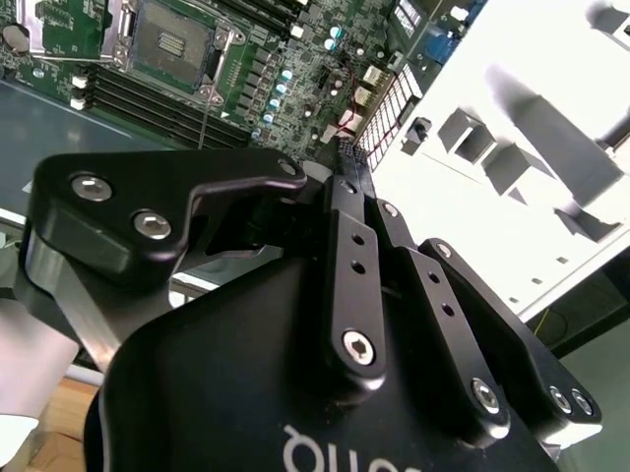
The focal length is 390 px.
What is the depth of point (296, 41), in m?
0.301
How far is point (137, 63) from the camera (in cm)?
31.7
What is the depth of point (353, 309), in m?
0.078
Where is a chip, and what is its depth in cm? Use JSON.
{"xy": [171, 46], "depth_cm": 30.8}
